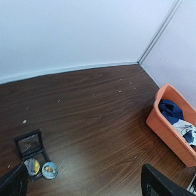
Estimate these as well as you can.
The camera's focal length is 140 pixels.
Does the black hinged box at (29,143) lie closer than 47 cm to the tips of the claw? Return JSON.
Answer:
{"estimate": true}
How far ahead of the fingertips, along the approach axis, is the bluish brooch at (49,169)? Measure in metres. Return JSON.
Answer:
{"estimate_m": 0.151}
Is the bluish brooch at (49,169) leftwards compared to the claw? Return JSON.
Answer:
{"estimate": true}
